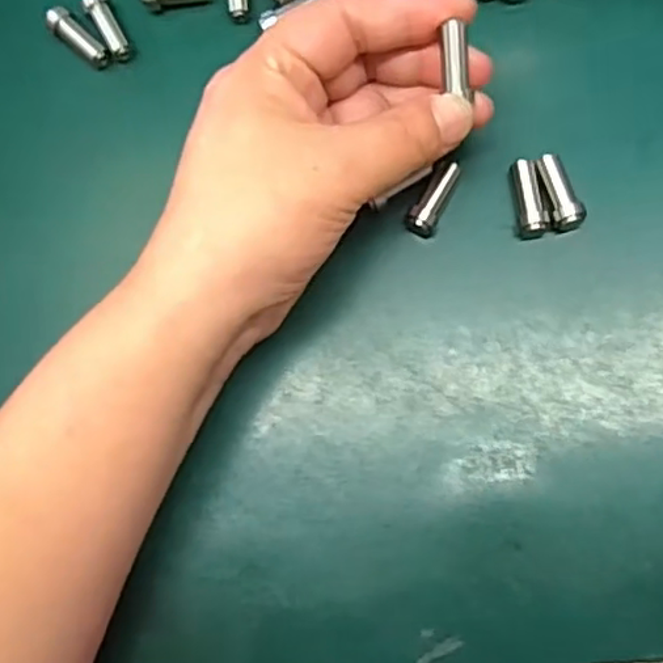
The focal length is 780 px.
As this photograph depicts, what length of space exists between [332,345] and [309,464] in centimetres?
4.3

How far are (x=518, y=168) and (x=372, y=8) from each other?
7.5cm

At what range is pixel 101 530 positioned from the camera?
0.235 metres

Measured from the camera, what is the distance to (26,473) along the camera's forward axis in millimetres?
231

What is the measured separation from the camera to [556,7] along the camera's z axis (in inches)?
11.45

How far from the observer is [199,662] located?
0.884 ft

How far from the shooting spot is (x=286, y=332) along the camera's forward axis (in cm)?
27.8

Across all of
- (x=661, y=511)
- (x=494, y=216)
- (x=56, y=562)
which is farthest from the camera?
(x=494, y=216)

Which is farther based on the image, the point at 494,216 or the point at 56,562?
the point at 494,216

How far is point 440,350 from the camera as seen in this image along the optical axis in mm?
273

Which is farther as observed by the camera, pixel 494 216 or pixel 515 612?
pixel 494 216

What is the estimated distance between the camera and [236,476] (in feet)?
0.902

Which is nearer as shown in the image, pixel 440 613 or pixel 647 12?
pixel 440 613

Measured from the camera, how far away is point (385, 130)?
0.235m

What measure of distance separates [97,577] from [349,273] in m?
0.133

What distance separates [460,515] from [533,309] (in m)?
0.076

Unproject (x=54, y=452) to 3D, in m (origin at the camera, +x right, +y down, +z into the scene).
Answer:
(-0.081, 0.035, 0.226)

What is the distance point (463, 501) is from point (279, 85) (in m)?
0.147

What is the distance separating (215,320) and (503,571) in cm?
12.8

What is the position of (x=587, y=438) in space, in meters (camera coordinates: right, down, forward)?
(0.087, 0.036, 0.260)

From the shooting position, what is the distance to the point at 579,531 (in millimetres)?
256

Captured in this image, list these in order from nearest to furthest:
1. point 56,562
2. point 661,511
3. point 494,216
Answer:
point 56,562
point 661,511
point 494,216

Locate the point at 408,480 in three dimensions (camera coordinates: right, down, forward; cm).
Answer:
(2.7, 5.2, 26.7)
